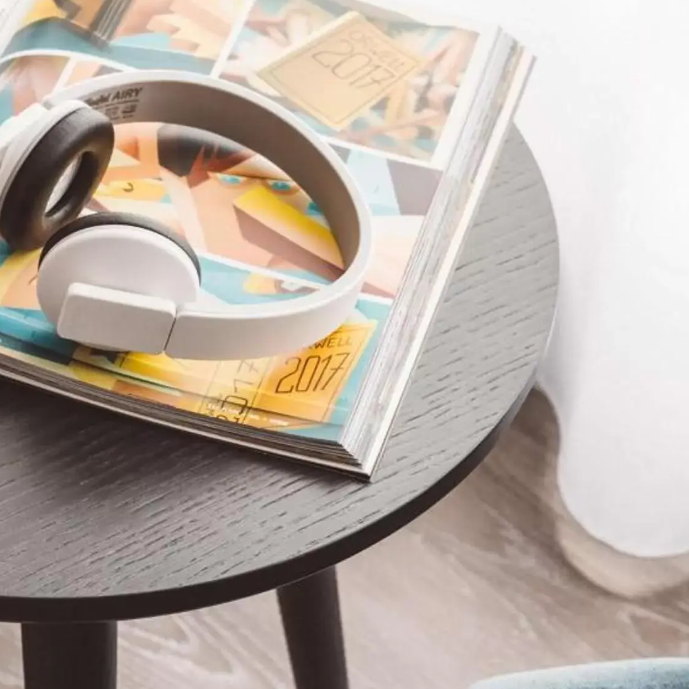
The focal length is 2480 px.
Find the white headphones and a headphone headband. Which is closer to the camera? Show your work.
White headphones: at (142, 252), depth ~ 94.3 cm
Headphone headband: at (231, 126), depth ~ 103.8 cm
Compare the depths: 94.3 < 103.8
Closer to the camera: white headphones
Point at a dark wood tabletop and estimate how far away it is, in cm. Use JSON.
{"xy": [28, 451], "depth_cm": 96.1}
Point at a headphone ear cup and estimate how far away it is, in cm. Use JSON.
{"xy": [116, 261], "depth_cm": 94.5}
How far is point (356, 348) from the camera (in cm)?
97.0
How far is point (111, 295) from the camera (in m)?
0.934
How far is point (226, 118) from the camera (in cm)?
103.8
